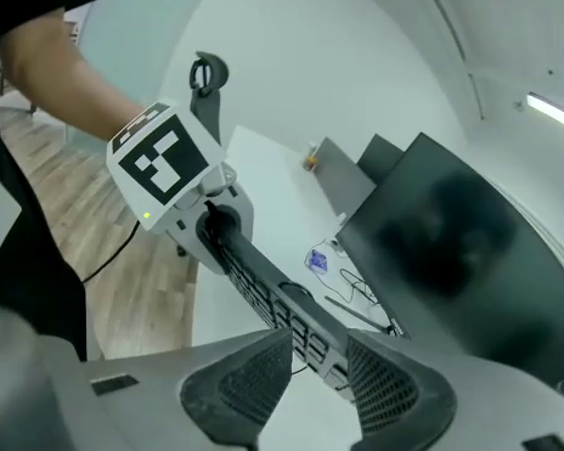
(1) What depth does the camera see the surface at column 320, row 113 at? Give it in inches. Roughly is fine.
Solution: 74 inches.
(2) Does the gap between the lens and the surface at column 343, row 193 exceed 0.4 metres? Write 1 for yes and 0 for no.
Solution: 1
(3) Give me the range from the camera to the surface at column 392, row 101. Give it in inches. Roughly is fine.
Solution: 72 inches.
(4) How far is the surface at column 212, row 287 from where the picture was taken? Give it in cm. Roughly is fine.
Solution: 37 centimetres.
